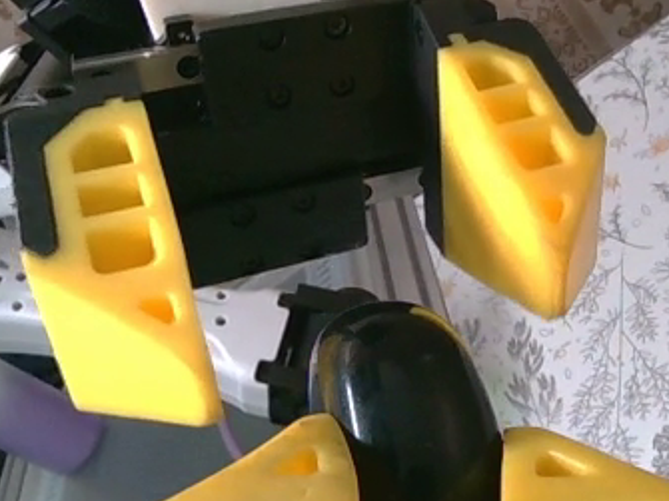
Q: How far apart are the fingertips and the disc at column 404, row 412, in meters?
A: about 0.012 meters
